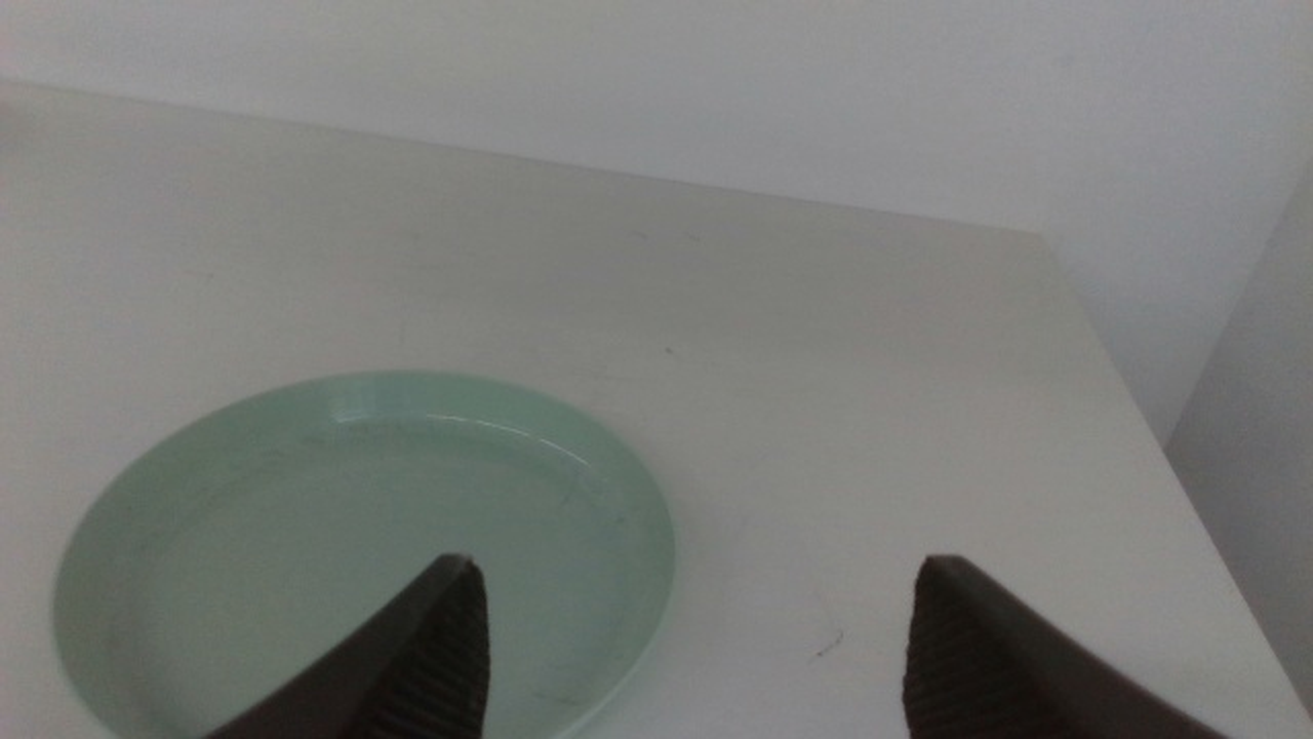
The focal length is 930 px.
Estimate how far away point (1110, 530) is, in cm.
37.7
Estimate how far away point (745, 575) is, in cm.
33.3
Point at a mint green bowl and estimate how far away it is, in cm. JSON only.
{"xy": [362, 555], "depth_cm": 31.5}
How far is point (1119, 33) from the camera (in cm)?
56.2
